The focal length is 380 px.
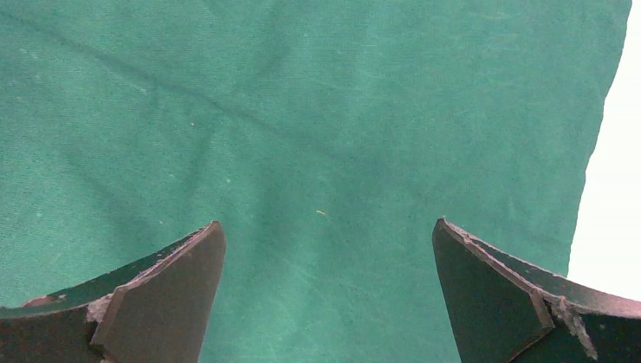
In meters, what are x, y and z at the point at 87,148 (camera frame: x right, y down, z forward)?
(-0.122, -0.017, 0.199)

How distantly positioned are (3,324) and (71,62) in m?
0.186

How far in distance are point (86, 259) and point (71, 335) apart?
0.160 metres

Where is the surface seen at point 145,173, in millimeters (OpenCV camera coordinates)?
(-96, -4, 207)

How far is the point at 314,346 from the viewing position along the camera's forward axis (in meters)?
0.240

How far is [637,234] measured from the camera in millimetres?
285

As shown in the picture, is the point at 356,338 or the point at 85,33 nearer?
the point at 85,33

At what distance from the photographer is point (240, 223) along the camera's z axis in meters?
0.224

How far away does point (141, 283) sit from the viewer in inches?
3.41

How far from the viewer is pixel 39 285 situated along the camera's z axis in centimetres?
19.4

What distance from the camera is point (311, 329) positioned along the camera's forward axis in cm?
23.9

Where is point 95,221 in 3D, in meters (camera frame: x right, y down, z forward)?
(-0.119, 0.021, 0.201)

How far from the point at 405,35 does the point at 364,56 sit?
36 millimetres

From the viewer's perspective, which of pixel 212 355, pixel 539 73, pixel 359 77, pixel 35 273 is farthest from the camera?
pixel 539 73

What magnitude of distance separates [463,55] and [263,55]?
0.145 m

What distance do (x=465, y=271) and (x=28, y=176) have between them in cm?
20.9

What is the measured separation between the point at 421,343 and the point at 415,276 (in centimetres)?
5.0

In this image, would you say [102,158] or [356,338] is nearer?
[102,158]

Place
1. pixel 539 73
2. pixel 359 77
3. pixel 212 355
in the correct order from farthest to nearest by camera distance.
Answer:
pixel 539 73, pixel 359 77, pixel 212 355

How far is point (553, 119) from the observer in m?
0.298

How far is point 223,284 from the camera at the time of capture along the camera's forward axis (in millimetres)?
221

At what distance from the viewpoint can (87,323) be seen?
0.067 meters

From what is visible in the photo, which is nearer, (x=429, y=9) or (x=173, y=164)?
(x=173, y=164)
